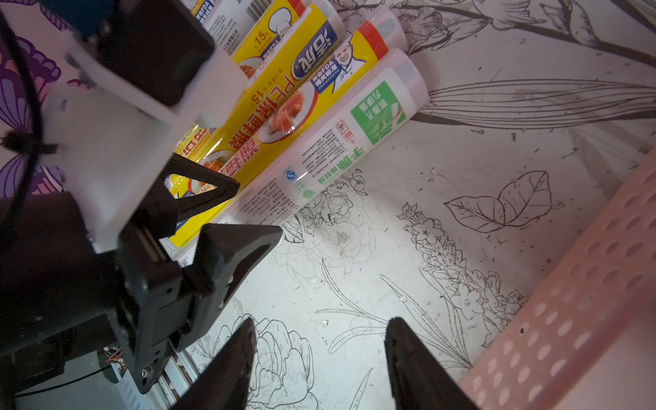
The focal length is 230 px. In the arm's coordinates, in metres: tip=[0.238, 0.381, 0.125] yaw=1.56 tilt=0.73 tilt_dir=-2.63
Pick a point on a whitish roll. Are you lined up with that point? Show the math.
Whitish roll: at (337, 153)
Spot straight below the gripper: (377, 284)
Error right in the image ≈ -0.018 m
Error up in the image ≈ 0.096 m
Image right, in the arm's axes = (cos(yaw), sin(yaw)) = (cos(1.56), sin(1.56)) = (0.011, 1.000)
Image up, in the arm's axes = (-sin(yaw), cos(yaw)) = (-1.000, 0.011)
Move = error right × image right + error up × image up = -0.018 × (0.011, 1.000) + 0.096 × (-1.000, 0.011) = (-0.096, -0.017) m
Goal = tip + move = (0.238, 0.381) + (-0.096, -0.017) = (0.142, 0.364) m
Distance to move = √((-0.096)² + (-0.017)²) = 0.097 m
Lined up (within 0.02 m)? 0.097 ≥ 0.02, so no
